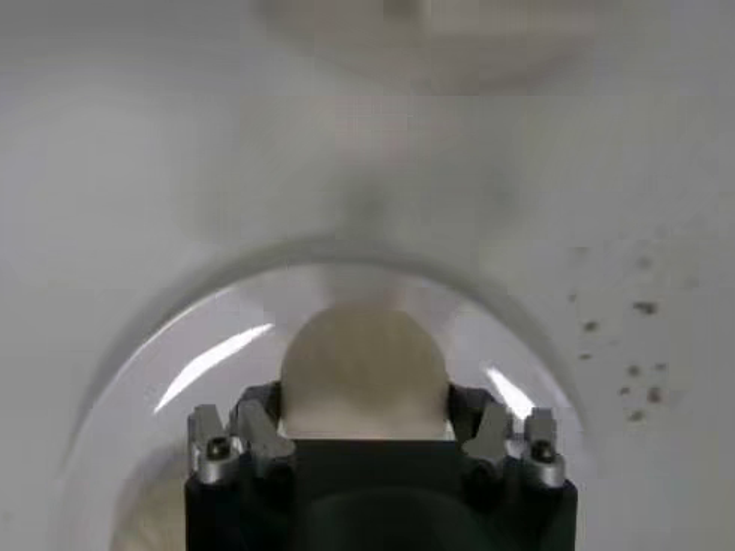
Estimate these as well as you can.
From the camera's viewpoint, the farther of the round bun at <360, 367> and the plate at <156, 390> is the plate.
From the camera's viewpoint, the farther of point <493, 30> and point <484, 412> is point <493, 30>.
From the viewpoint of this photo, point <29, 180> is 30.5 cm away.
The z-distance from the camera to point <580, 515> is 30.7 cm.
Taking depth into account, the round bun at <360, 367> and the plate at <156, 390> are 14.0 cm apart.
